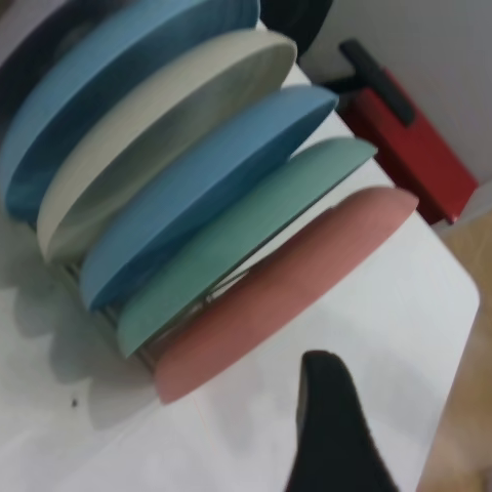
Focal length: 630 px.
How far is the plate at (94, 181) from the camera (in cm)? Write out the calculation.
Actual size ~ 15.4 cm
Edges: (38, 232), (271, 33)
Size in the image = sqrt((271 - 38)**2 + (232 - 33)**2) = 306 px
Depth = focal length * actual size / size in the image = 630 * 15.4 / 306 = 31.7 cm
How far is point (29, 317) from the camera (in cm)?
38.2
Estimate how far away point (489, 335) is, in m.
2.456
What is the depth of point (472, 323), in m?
0.688
